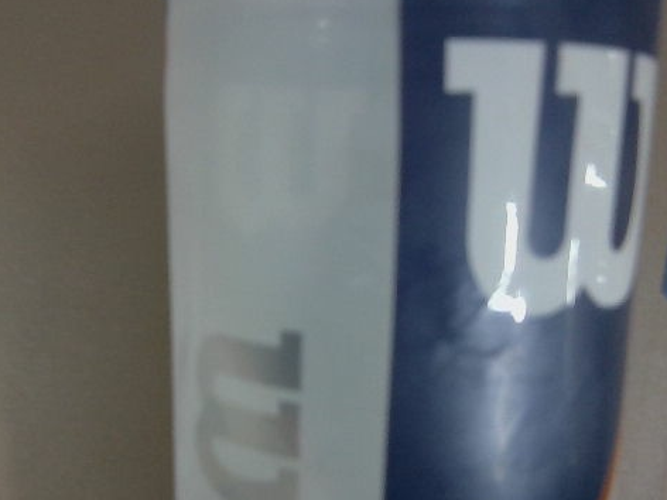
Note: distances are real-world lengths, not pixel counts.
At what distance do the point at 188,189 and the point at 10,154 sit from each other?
0.326 ft

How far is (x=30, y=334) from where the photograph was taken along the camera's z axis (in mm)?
168

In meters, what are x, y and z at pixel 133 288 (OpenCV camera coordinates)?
(-0.052, 0.010, 0.169)

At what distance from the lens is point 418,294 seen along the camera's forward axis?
7.6 centimetres

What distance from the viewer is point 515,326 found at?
0.08 metres

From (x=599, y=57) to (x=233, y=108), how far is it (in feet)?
0.14

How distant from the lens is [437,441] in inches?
3.11

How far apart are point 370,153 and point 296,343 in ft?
0.08

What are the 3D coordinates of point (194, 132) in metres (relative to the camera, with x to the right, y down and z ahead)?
(-0.018, -0.015, 0.083)

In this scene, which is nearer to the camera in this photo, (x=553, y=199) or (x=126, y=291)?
(x=553, y=199)

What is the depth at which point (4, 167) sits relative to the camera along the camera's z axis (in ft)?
0.53

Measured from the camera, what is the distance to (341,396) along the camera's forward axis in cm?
7.8

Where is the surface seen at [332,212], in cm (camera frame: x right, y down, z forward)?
(0.0, -0.4, 7.5)

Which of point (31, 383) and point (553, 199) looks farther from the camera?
point (31, 383)

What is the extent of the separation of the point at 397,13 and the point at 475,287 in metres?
0.03

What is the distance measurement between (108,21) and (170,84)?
0.286 feet

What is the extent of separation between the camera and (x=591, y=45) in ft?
0.25

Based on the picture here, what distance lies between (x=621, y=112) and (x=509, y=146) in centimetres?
1.9

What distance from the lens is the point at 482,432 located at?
8.0cm

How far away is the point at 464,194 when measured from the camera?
0.242 ft

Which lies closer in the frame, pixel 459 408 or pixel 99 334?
pixel 459 408
